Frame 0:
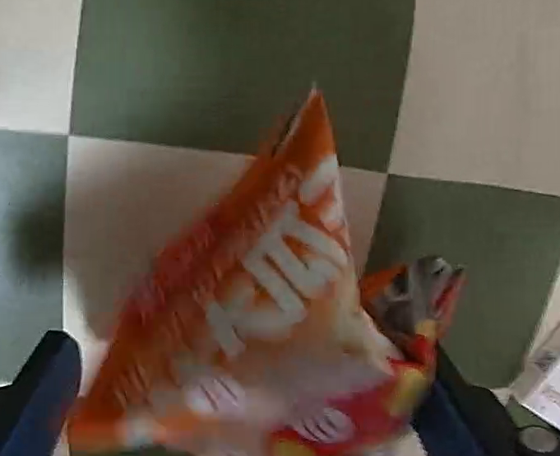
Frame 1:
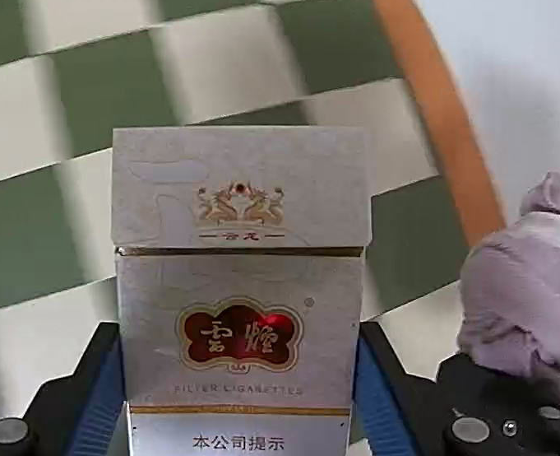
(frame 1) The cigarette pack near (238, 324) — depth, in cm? about 11.3 cm
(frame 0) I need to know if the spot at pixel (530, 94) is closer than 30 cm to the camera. yes
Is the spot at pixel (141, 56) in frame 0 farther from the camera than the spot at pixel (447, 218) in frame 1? no
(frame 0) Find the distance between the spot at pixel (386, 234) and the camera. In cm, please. about 12.6 cm
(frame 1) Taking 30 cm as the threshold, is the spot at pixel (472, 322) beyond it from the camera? no
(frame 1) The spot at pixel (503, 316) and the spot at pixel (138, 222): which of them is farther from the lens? the spot at pixel (503, 316)
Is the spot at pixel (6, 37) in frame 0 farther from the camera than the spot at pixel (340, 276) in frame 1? no
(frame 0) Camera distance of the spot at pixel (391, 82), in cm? about 11.3 cm
